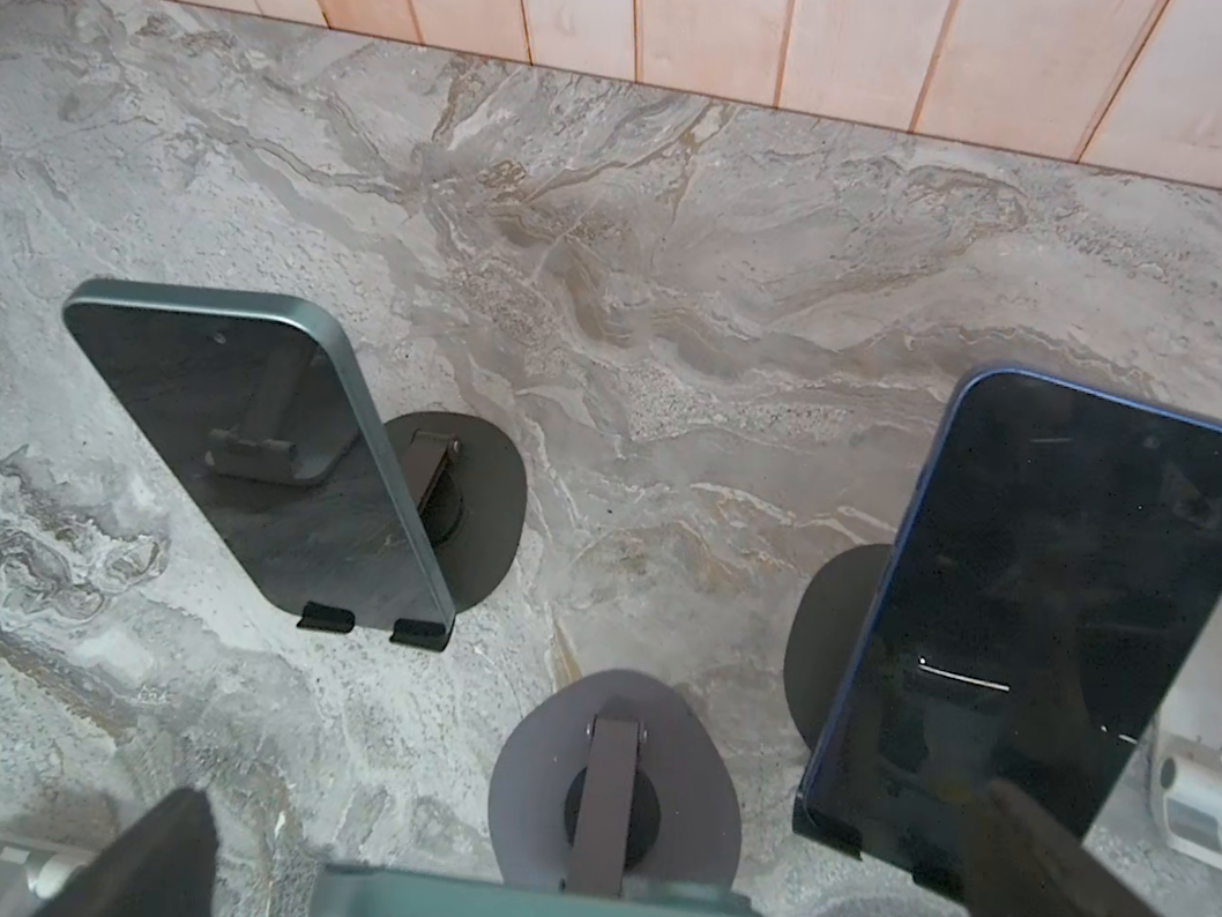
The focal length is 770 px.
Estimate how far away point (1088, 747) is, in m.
0.20
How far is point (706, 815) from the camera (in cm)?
26.4
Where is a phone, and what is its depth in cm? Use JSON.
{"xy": [1092, 504], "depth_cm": 18.8}
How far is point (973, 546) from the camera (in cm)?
20.0
